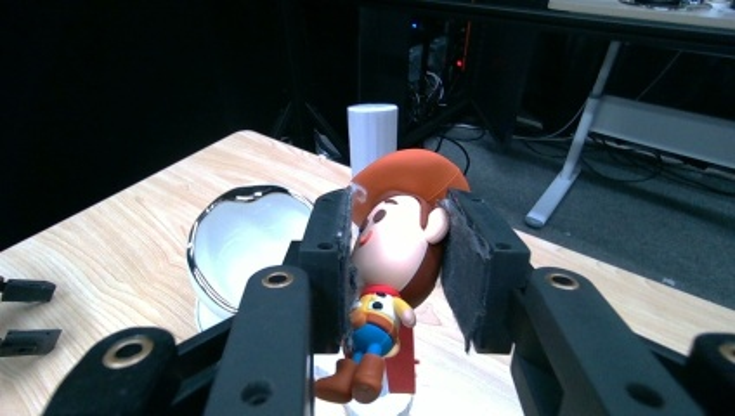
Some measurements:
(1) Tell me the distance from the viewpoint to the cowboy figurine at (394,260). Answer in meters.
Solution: Approximately 0.09 m
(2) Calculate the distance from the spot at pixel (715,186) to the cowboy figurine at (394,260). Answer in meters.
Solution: Approximately 2.06 m
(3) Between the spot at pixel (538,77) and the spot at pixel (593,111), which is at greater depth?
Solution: The spot at pixel (538,77)
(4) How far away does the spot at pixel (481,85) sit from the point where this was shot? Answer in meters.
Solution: Approximately 1.78 m
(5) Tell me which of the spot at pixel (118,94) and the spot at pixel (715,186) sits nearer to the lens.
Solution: The spot at pixel (118,94)
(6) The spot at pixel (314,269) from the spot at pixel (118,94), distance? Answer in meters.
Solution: Approximately 1.23 m
